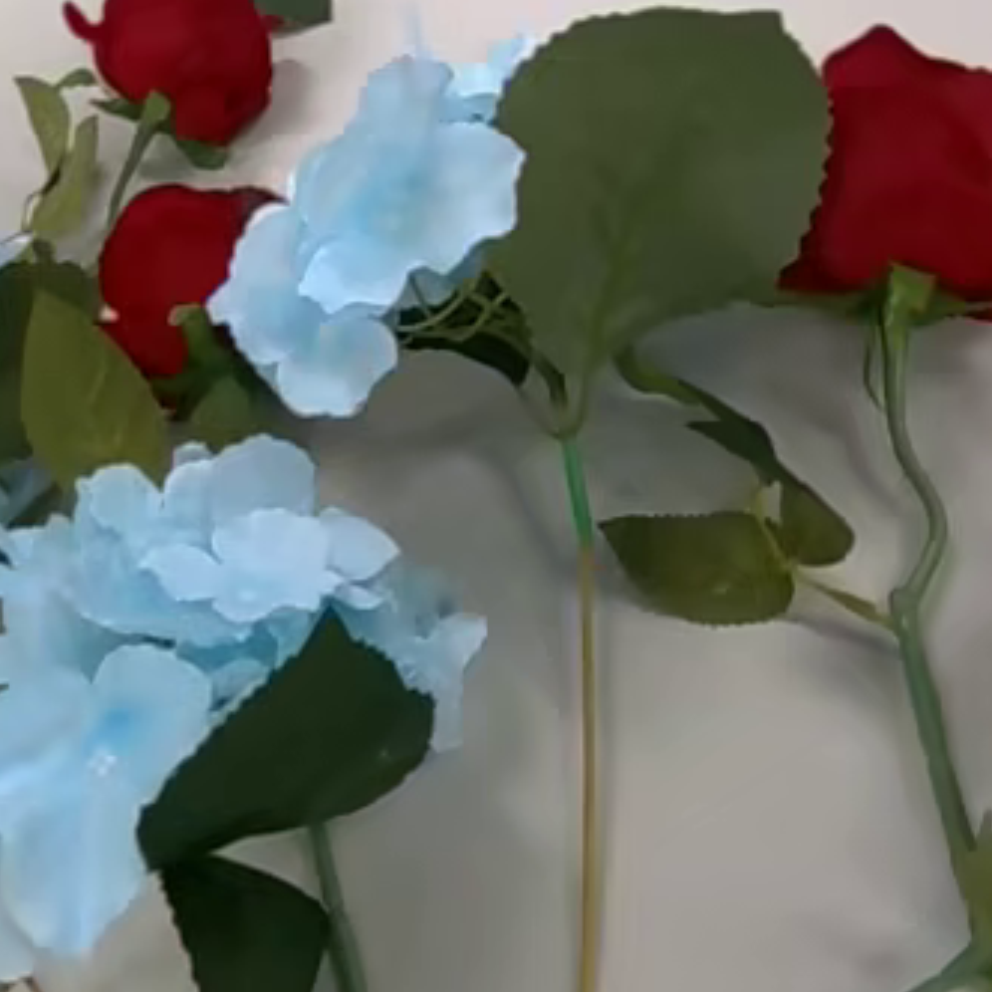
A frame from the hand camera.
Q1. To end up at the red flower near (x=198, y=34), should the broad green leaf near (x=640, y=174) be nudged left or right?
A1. left

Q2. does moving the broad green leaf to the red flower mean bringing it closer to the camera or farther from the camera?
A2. farther

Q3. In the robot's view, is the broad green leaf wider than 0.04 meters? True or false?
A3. true

